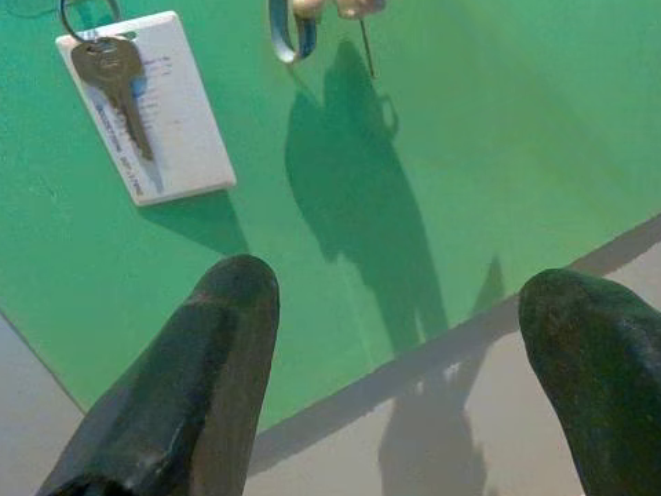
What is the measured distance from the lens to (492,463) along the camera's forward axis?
60.1 cm

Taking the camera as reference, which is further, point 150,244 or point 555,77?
point 555,77

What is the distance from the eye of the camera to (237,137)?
0.911 ft

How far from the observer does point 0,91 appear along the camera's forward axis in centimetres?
23.2

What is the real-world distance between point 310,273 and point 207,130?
0.115 m

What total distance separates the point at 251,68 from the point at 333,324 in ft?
0.559

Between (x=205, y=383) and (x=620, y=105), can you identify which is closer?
(x=205, y=383)

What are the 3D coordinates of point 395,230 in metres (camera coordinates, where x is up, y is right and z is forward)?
(0.011, 0.041, 0.348)

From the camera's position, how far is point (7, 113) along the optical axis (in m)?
0.236

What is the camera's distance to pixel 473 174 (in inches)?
13.92

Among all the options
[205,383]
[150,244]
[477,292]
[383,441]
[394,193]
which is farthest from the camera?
[383,441]

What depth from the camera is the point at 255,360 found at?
86 mm

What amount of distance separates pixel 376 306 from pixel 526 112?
158 millimetres

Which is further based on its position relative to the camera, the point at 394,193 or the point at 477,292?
the point at 477,292

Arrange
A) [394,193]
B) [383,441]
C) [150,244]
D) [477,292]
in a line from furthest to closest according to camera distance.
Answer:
[383,441] → [477,292] → [394,193] → [150,244]

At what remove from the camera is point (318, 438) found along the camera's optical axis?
44.1cm

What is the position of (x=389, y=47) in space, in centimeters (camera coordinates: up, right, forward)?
(10.4, 3.0, 28.9)

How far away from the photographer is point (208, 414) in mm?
65

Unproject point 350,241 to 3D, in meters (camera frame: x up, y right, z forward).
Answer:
(0.004, 0.012, 0.337)

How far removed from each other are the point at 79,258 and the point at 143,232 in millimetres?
32

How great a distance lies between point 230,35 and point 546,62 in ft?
0.643

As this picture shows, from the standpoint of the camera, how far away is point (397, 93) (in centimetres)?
30.4

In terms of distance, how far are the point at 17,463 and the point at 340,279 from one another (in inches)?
8.41
